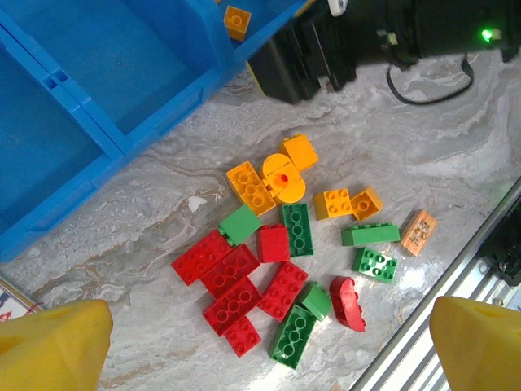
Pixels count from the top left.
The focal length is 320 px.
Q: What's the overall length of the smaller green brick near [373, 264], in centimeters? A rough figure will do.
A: The estimate for the length of the smaller green brick near [373, 264] is 5 centimeters.
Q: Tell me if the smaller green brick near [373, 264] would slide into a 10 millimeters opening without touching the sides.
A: Nope
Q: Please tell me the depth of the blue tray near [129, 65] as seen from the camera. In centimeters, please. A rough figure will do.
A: In this image, the depth of the blue tray near [129, 65] is roughly 40 centimeters.
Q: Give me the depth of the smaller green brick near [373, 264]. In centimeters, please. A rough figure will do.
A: The camera is separated from the smaller green brick near [373, 264] by 40 centimeters.
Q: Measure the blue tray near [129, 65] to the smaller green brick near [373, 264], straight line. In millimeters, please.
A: The distance separating the blue tray near [129, 65] and the smaller green brick near [373, 264] is roughly 394 millimeters.
